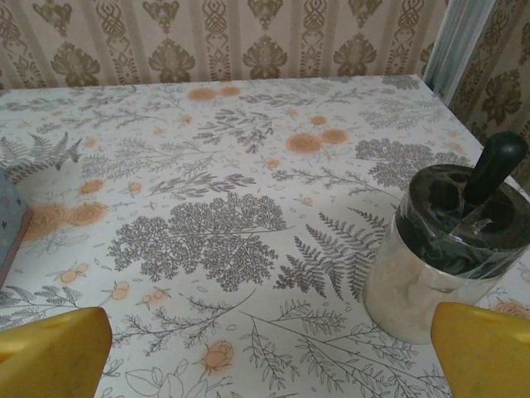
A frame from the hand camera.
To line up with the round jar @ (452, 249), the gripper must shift right.
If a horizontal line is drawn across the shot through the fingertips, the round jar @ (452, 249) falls above it.
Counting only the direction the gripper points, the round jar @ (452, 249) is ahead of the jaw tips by 57 millimetres.
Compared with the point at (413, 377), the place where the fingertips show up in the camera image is higher.
